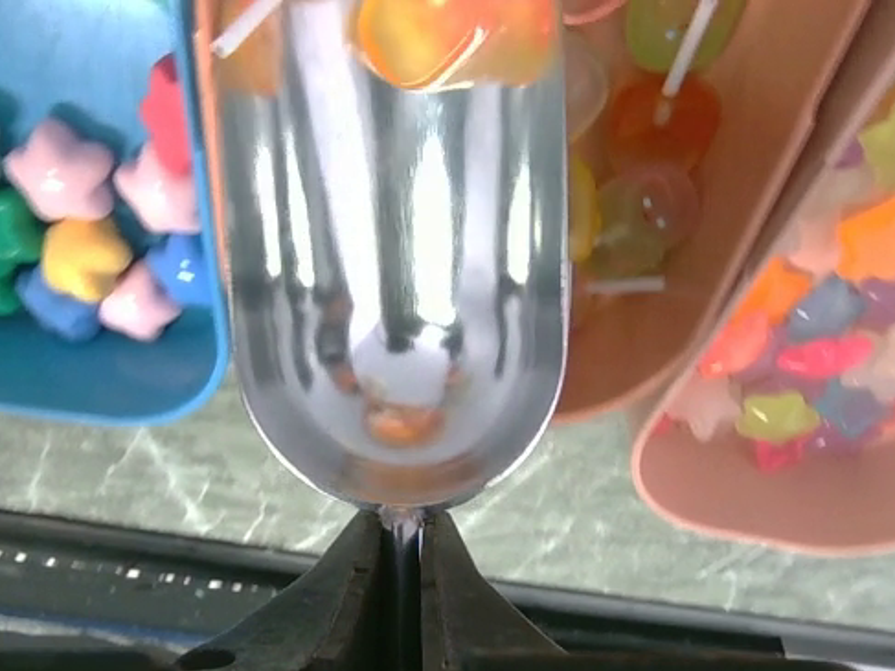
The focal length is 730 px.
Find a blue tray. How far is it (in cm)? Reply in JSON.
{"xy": [24, 59], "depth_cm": 15.6}
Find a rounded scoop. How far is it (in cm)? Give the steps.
Location: (392, 234)
Opposite edges: (394, 89), (394, 506)
Size in pixels = 506 - 89 = 417 px
Actual size ≈ 6.5 cm
Depth = focal length * actual size / size in pixels = 730 * 6.5 / 417 = 11.4 cm
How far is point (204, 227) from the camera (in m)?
0.141
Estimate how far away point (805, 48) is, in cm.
11.7
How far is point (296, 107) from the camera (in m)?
0.109
